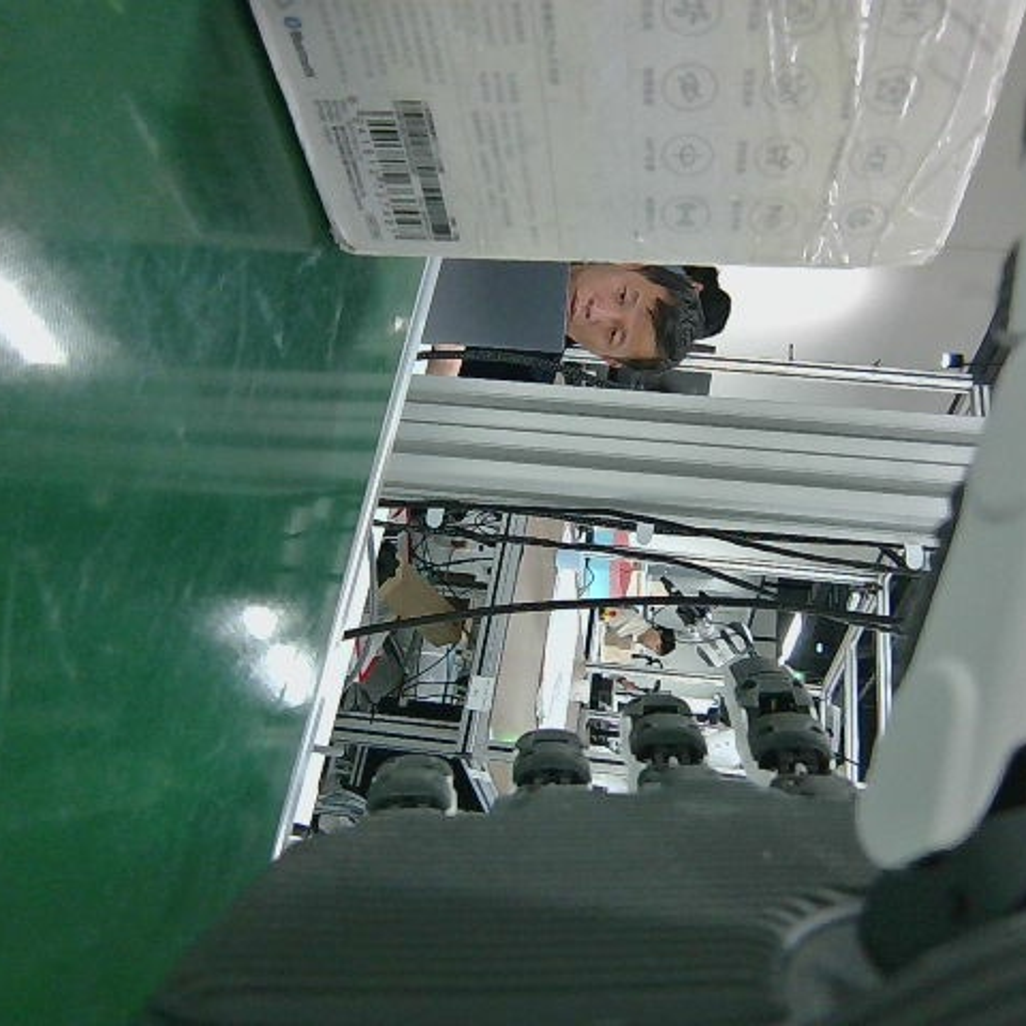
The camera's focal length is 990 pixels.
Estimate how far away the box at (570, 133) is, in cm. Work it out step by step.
Physical size: about 15.1 cm
Opposite edges: (300, 133), (984, 133)
Apparent size = 984 - 300 = 684 px
Depth = focal length * physical size / apparent size = 990 * 15.1 / 684 = 21.9 cm
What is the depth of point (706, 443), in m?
0.485
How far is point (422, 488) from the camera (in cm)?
49.3
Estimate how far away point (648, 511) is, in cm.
48.3
